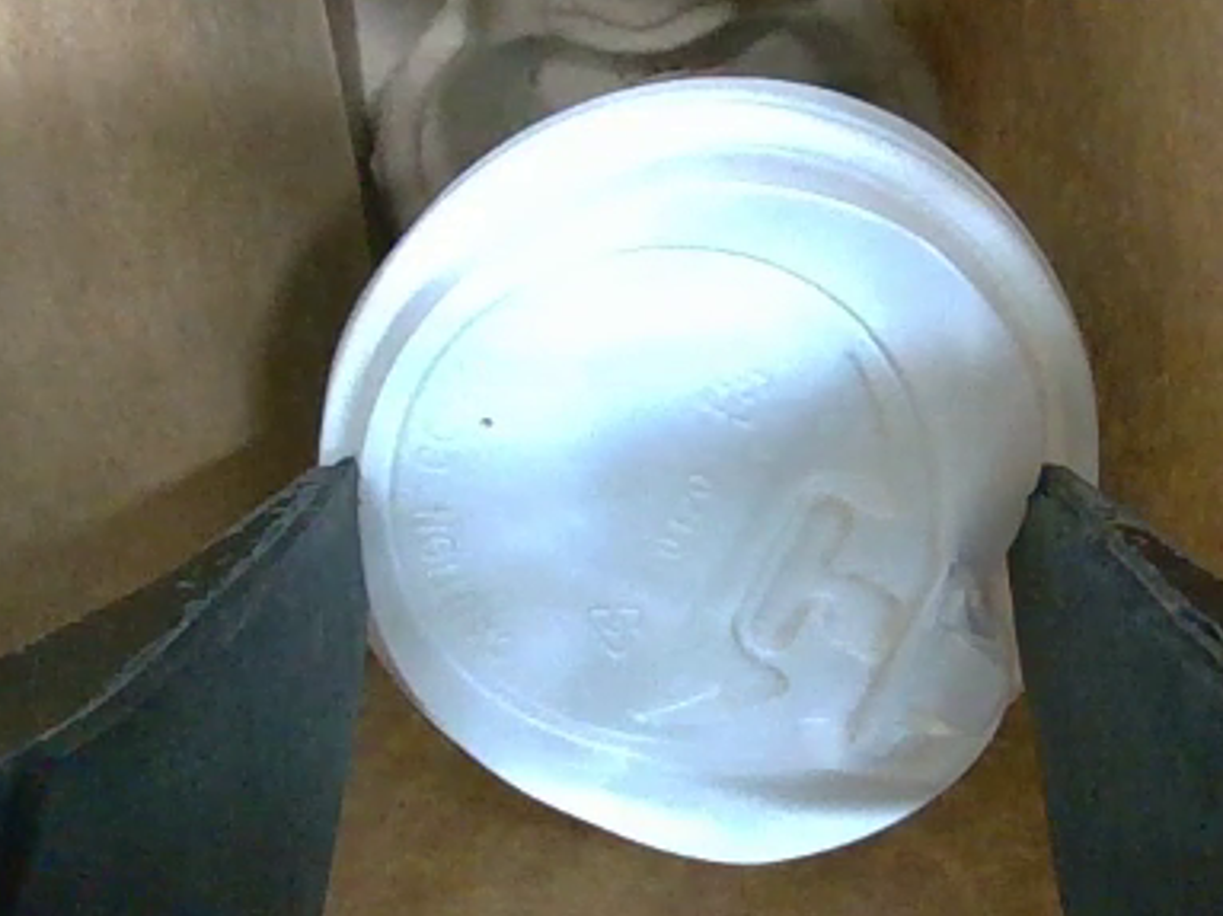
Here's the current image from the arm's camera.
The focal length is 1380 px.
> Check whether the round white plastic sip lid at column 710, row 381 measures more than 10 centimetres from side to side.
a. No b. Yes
a
